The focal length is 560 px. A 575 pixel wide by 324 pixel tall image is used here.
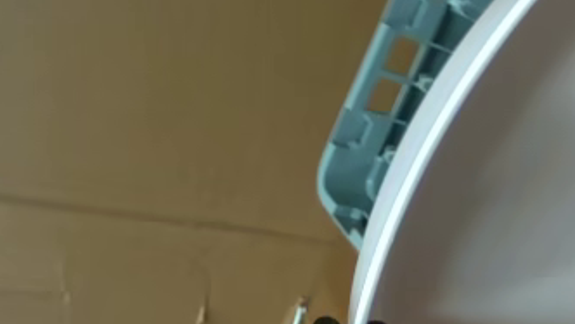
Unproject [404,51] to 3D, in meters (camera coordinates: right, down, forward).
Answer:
(0.086, -0.081, 0.402)

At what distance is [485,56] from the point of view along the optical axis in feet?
0.273

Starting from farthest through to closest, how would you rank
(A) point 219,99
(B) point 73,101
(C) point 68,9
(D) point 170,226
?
(D) point 170,226
(A) point 219,99
(B) point 73,101
(C) point 68,9

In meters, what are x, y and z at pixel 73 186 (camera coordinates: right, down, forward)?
(-0.162, 0.018, 0.453)

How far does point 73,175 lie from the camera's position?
1.476 ft

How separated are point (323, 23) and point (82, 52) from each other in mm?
183

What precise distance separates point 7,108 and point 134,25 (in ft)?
0.339

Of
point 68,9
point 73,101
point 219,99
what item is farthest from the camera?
point 219,99

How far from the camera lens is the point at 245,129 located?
48.1cm

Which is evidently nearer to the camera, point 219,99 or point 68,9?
point 68,9

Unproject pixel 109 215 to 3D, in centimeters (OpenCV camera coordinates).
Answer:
(-14.2, 4.3, 47.6)

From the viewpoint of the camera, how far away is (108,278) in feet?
1.643

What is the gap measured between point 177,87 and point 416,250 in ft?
1.189

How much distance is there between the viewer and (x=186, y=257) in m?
0.519

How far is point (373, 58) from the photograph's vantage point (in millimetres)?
393

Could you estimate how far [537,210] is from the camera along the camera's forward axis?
0.116m

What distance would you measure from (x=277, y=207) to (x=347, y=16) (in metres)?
0.184

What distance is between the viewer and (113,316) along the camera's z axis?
0.519 meters

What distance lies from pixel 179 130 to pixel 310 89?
11.5cm

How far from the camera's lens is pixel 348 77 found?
49.1 cm

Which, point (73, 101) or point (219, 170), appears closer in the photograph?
point (73, 101)

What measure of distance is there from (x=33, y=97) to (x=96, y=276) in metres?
0.164
